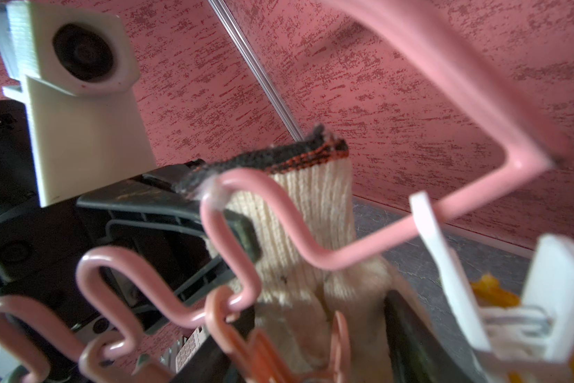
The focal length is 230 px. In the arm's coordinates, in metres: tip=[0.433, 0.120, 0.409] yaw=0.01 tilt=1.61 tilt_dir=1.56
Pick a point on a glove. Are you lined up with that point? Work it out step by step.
Glove: pixel (313, 199)
Going straight down, the gripper lands at: (319, 305)
Offset right in the image ≈ 0.021 m, after correcting for the viewing angle (in raw pixels, the point is left of the landing spot)
Offset up in the image ≈ 0.000 m
Image right, in the arm's axes = (cos(yaw), sin(yaw)) = (cos(0.01), sin(0.01)) = (1.000, 0.010)
Image up, in the arm's axes = (-sin(yaw), cos(yaw)) = (-0.010, 1.000)
Move = offset right · image right + offset up · image up = 0.021 · (1.000, 0.010) + 0.000 · (-0.010, 1.000) = (0.021, 0.000) m
New position = tip + move = (0.433, 0.120) + (0.021, 0.000) = (0.454, 0.120) m
Length of the move = √(0.021² + 0.000²) = 0.021 m
Lined up (within 0.02 m)? 0.021 ≥ 0.02, so no
